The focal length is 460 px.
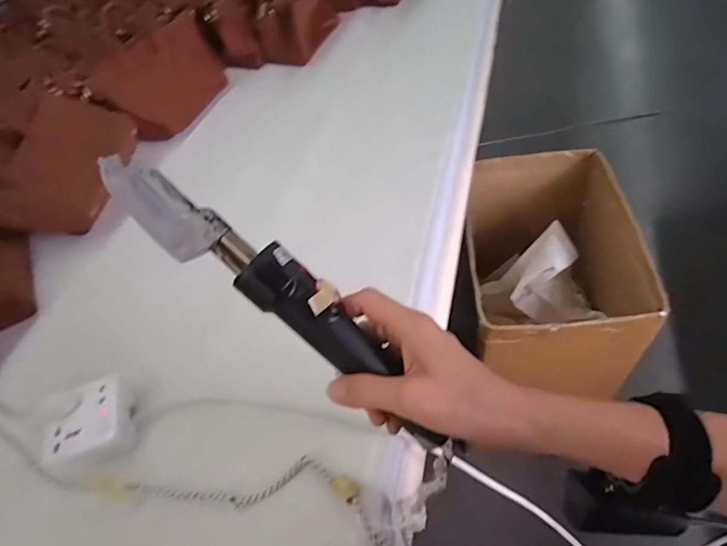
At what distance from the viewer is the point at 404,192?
764 millimetres

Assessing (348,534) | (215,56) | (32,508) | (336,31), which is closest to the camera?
(348,534)

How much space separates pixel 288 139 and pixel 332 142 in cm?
10.7

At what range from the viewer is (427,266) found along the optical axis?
2.307 feet

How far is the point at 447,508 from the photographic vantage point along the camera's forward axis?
87.9 cm

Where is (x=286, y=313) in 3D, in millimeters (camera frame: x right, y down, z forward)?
(-46, 24, 273)

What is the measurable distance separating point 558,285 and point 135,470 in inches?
33.39

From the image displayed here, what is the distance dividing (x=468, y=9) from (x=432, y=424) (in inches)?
55.70

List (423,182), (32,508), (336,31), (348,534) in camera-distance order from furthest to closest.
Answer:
(336,31) > (423,182) > (32,508) > (348,534)

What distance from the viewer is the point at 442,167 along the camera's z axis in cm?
77.8

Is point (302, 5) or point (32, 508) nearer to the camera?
point (32, 508)

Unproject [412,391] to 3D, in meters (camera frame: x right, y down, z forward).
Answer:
(0.027, 0.065, 0.250)

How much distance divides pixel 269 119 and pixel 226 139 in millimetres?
107

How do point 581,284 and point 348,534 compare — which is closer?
point 348,534

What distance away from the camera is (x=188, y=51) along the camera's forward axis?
998 millimetres

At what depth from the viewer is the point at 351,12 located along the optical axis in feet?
4.24

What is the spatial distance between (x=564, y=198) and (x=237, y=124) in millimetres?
761

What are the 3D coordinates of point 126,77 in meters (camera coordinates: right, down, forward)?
(-0.484, -0.400, 0.931)

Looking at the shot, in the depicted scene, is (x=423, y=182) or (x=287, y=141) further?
(x=287, y=141)

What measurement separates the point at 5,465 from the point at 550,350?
86.0 cm

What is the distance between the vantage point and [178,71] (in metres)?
0.98

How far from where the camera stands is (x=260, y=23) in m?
1.06

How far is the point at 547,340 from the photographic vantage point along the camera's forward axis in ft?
2.79
